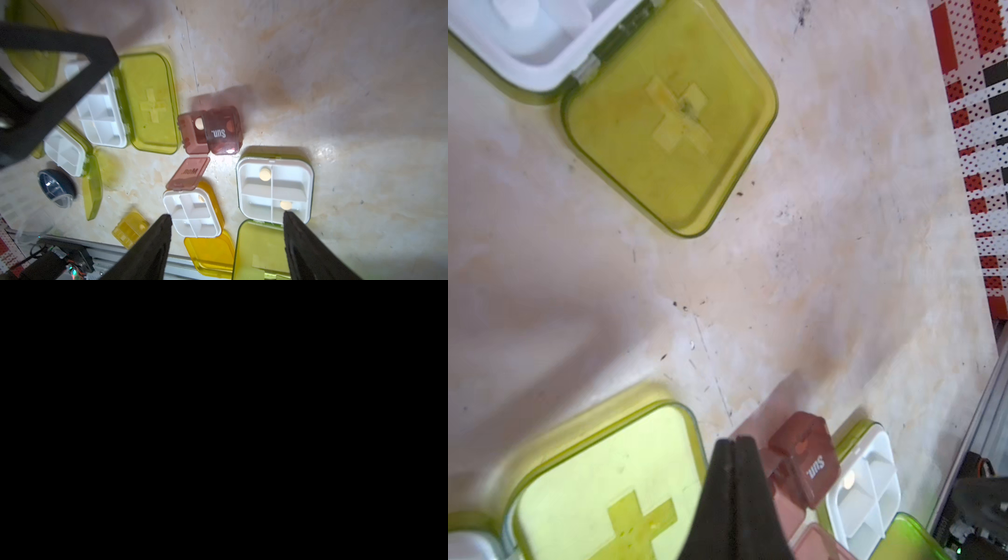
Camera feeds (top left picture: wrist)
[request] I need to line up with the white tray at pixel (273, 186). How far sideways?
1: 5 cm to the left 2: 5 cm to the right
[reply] 2
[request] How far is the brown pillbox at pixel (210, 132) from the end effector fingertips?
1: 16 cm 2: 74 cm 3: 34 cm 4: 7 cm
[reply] 4
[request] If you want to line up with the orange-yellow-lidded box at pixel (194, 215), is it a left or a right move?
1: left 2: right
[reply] 1
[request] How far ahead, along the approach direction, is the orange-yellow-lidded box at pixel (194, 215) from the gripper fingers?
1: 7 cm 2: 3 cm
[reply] 1
